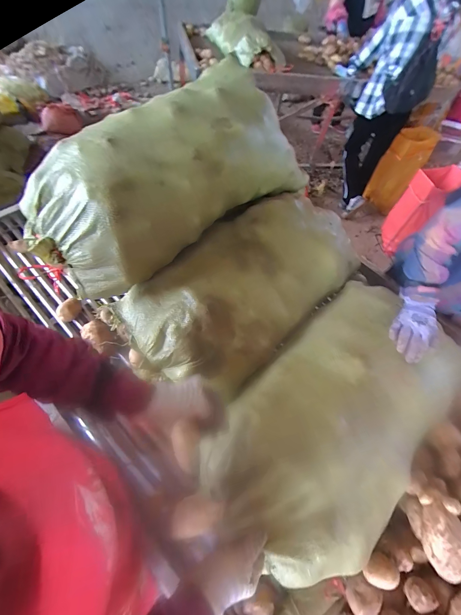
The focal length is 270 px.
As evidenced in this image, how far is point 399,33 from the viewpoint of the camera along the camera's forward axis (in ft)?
5.324

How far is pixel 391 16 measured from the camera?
159.0cm

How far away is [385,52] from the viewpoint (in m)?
1.699

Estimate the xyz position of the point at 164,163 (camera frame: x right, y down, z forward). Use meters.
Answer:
(-0.140, -0.305, 0.570)

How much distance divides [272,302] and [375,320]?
0.257 metres

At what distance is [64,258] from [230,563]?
592 mm

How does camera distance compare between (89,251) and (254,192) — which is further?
(254,192)

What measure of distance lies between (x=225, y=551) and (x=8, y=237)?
1.032 meters

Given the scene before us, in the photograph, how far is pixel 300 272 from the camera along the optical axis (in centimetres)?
72.8

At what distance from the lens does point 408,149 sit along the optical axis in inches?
82.99

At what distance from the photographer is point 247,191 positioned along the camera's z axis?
717mm

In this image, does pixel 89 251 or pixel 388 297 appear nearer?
pixel 89 251

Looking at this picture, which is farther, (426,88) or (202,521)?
(426,88)

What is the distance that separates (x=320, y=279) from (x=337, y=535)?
1.789 feet

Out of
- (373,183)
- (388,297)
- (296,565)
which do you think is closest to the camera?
(296,565)

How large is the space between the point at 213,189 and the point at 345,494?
2.153ft

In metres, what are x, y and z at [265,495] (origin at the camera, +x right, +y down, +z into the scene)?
(0.058, 0.311, 0.447)

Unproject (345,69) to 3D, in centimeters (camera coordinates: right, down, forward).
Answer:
(89.6, -185.6, 210.2)

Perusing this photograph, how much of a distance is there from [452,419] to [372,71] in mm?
2251

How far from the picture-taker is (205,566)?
0.387 m

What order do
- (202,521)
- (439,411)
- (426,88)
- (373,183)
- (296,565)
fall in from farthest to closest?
(373,183) > (426,88) > (439,411) > (202,521) > (296,565)

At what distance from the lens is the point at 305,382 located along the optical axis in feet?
1.928

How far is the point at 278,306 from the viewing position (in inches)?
26.88
